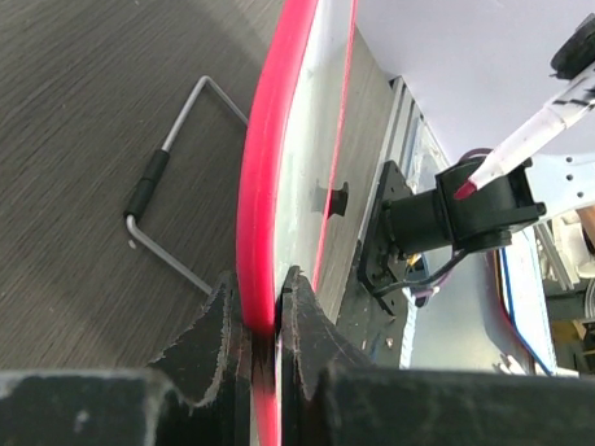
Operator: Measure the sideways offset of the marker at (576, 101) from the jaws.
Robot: 8.9 cm to the right
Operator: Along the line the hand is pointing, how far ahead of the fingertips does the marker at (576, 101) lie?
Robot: about 3.4 cm
